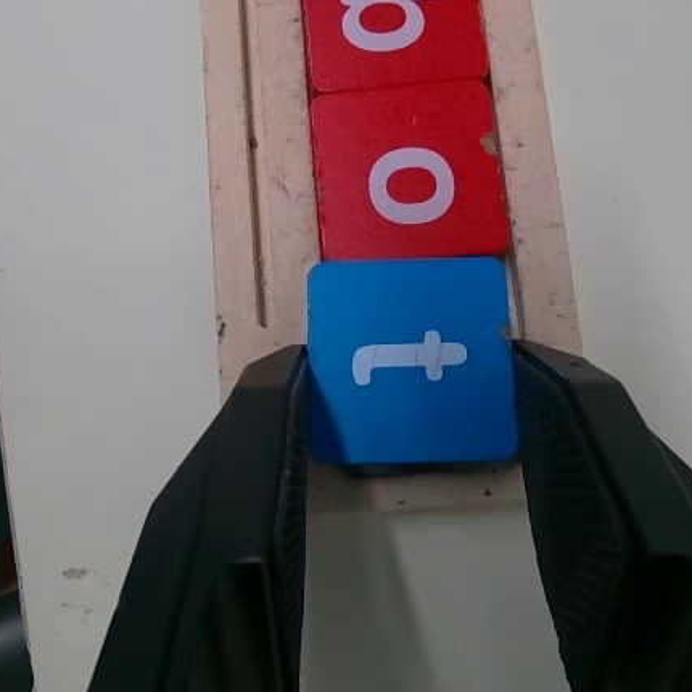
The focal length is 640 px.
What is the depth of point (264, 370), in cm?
8.6
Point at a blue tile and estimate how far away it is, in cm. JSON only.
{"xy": [409, 350], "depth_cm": 9.3}
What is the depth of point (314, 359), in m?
0.09
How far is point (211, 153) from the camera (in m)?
0.11
